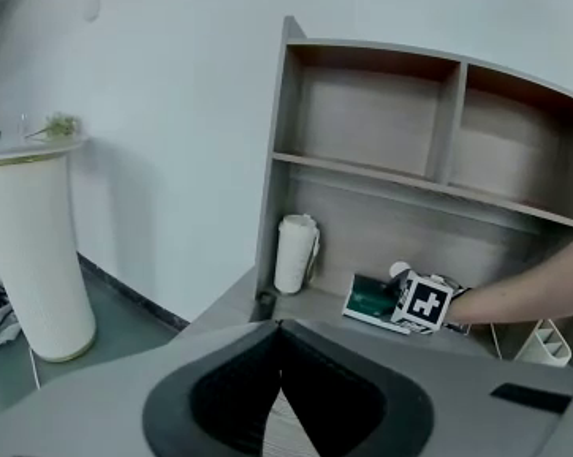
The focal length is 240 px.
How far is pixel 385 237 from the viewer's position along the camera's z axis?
1.754ft

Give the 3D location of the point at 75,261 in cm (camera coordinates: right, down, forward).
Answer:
(-73.9, 13.2, 66.7)

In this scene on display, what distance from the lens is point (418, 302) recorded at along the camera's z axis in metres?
0.33

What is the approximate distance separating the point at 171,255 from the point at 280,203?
1.593 ft

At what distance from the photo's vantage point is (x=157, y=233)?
30.81 inches

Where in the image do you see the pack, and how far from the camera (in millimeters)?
(368, 301), 504 millimeters

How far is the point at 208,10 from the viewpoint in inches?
19.61

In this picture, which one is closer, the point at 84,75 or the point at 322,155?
the point at 322,155

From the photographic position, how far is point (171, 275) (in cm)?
81.6

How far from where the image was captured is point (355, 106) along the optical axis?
0.47 meters

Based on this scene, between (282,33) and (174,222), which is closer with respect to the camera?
(282,33)

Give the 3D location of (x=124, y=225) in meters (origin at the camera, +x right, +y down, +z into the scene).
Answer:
(-0.651, -0.004, 0.843)

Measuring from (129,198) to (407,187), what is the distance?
0.91m

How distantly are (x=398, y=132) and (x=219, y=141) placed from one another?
446 millimetres

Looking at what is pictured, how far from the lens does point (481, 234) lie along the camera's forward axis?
0.46 m

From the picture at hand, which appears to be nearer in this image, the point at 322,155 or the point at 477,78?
the point at 477,78

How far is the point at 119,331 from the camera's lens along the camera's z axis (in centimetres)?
82.4

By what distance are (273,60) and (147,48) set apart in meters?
0.48
